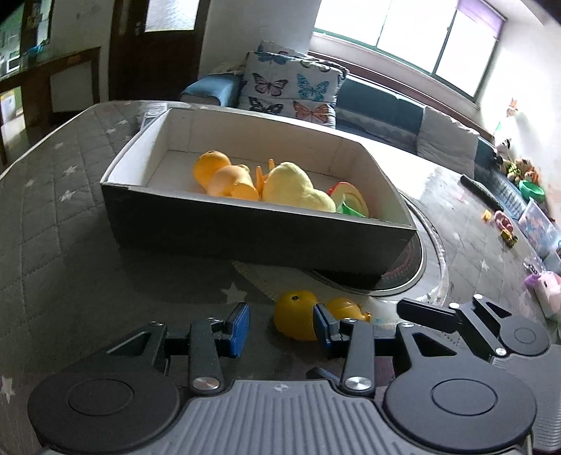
Input: How far is the orange duck at x=221, y=173 from me, looking through this camera in meters? Answer in JSON.
Output: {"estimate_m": 0.238}
Input: Does this frame include the loose yellow rubber duck? Answer in JSON.
Output: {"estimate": true}
Input: the depth at point x=59, y=233 in meters? Answer in JSON.
Output: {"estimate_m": 0.205}
Input: What depth would a depth sensor at the camera report for the dark cardboard box at x=245, y=231 in meters? Answer in JSON.
Output: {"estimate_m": 0.205}
Input: What depth would a depth sensor at the camera report for point x=364, y=377 in meters? Answer in JSON.
Output: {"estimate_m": 0.065}
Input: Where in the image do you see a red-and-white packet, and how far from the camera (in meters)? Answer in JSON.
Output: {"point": null, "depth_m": null}
